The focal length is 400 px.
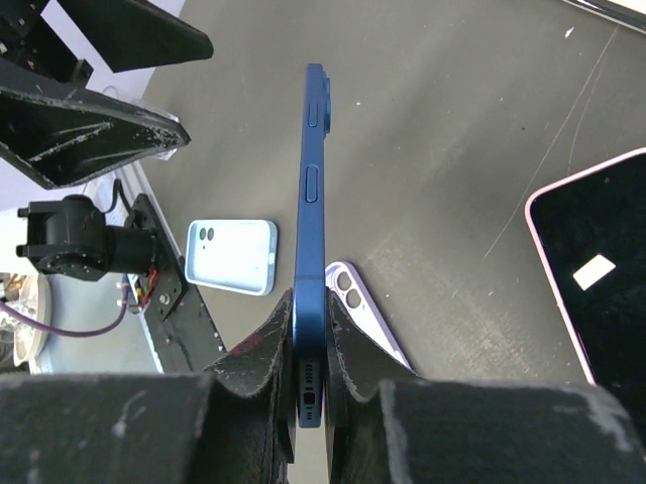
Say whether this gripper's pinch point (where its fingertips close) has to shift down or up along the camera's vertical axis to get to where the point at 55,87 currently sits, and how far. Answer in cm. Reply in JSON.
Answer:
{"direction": "up", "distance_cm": 9.5}

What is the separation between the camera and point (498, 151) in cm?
26.5

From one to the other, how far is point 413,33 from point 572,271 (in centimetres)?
22.1

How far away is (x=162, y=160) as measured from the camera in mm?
576

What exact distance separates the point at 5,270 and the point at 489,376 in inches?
19.22

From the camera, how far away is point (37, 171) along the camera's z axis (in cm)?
21.0

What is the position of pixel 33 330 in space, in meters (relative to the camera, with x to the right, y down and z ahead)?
(-0.573, 0.168, 0.775)

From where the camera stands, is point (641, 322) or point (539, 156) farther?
point (539, 156)

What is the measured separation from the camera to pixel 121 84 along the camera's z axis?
0.651 meters

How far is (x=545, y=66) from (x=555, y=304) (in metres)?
0.151

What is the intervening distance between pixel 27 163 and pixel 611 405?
0.253 m

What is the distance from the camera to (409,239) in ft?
0.991

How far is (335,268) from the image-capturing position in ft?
1.108

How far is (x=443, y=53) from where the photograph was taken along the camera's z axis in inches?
11.75

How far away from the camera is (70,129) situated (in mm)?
200

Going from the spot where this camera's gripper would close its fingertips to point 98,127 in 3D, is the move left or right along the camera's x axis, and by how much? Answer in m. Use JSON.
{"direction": "left", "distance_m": 0.111}

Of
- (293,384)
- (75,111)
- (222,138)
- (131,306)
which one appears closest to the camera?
(293,384)

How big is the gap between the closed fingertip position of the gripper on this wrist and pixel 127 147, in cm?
14.2

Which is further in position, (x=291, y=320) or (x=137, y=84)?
(x=137, y=84)

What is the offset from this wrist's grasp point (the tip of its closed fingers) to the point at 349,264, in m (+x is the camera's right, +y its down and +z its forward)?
(0.026, -0.004, 0.180)

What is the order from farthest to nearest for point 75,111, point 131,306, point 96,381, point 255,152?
point 131,306
point 255,152
point 75,111
point 96,381

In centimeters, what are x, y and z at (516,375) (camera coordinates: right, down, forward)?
(12.0, 8.1, 24.3)

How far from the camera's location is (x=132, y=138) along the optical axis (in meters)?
0.208

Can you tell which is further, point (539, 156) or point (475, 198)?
point (475, 198)

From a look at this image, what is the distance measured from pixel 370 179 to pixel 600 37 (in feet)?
0.567

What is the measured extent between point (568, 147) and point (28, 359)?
1000mm

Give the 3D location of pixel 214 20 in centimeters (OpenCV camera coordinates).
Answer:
(-14.4, -30.0, 52.2)
